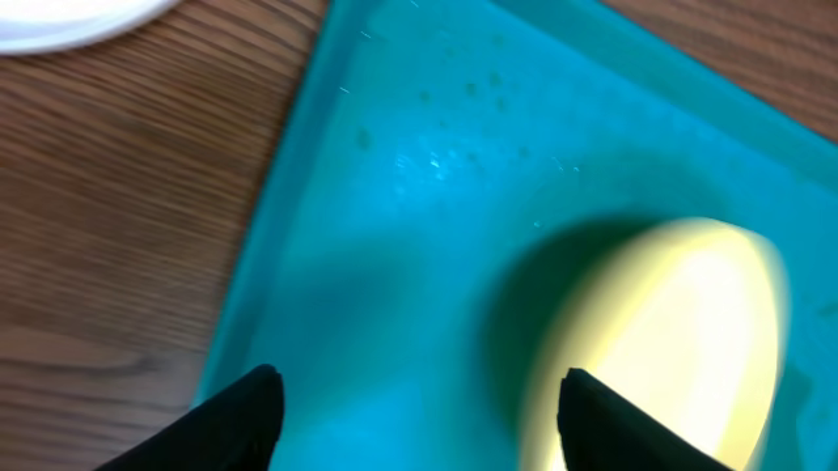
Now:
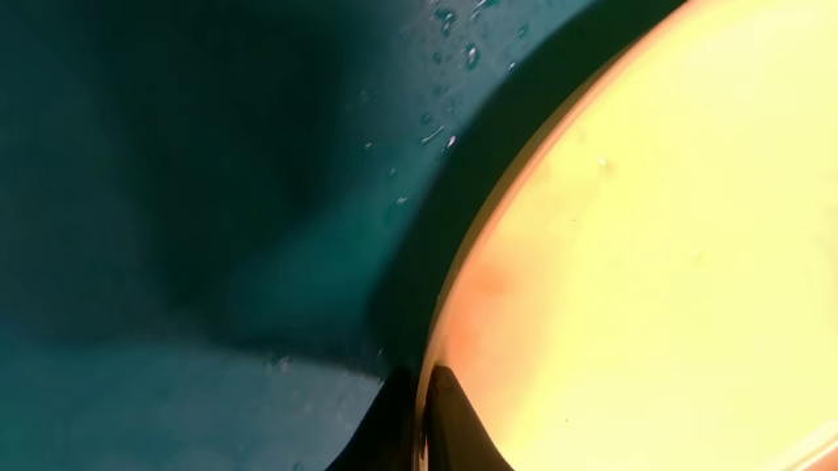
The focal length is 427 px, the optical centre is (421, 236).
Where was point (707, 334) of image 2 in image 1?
[632, 343]
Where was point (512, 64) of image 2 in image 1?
[564, 199]
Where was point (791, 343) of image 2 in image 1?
[672, 362]
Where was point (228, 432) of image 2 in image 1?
[408, 338]
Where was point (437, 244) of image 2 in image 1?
[524, 263]
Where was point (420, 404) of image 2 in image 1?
on the gripper
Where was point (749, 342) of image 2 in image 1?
[652, 355]
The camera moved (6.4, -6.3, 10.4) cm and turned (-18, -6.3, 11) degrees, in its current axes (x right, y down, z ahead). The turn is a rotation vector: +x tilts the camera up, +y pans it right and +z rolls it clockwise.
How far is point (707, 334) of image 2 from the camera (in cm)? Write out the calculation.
In image 1: (632, 343)
Lens distortion: small
Corrected for the turn = (632, 343) rotated by (18, 6.3, -11) degrees = (695, 161)
Disparity in y = 161 - 334 = -173 px
Pixels from centre = 161 - 236 = -75 px
Depth = (focal length * move down - pixels from centre * move ahead) / disparity = (427 * (-6.3) - (-75) * 10.4) / (-173) = (-2690.1 - (-780)) / (-173) = -1910.1 / (-173) = 11.0 cm
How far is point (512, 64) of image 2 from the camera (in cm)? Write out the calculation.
In image 1: (564, 199)
Lens distortion: small
Corrected for the turn = (564, 199) rotated by (18, 6.3, -11) degrees = (610, 14)
Disparity in x = 610 - 512 = 98 px
Pixels from centre = 610 - 421 = 189 px
Depth = (focal length * move right - pixels from centre * move ahead) / disparity = (427 * 6.4 - 189 * 10.4) / 98 = (2732.8 - 1965.6) / 98 = 767.2 / 98 = 7.8 cm
